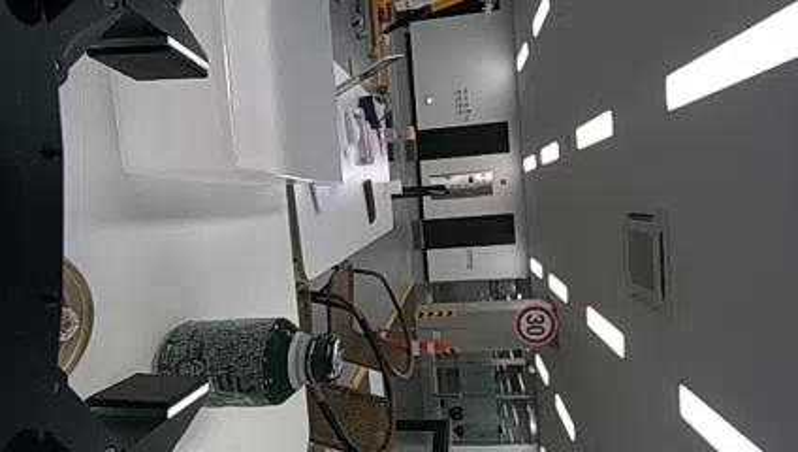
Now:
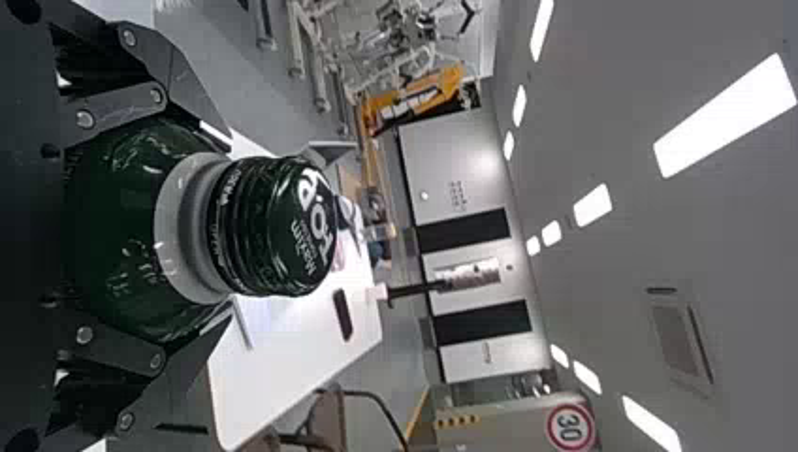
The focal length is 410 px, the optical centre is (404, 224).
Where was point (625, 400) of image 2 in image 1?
[588, 308]
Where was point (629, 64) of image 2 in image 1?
out of view
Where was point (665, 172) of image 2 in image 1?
[670, 105]
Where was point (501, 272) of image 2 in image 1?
[494, 185]
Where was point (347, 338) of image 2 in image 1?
[371, 220]
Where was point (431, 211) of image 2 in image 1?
[434, 118]
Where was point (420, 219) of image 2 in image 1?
[422, 124]
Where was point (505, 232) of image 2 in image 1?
[504, 147]
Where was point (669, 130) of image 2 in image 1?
[684, 64]
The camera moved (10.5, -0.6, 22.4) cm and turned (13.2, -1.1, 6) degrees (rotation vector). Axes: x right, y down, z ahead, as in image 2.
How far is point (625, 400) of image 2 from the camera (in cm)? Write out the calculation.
Match in image 1: (588, 308)
Lens distortion: small
Corrected for the turn = (588, 308) rotated by (-13.2, 1.1, -6) degrees = (625, 392)
Disparity in y = 392 − 400 = -8 px, too small to triangulate
Depth by eye ≈ 468.4 cm
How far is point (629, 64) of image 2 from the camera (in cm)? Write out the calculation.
Match in image 1: out of view, so can't triangulate
Depth by eye ≈ 329.9 cm
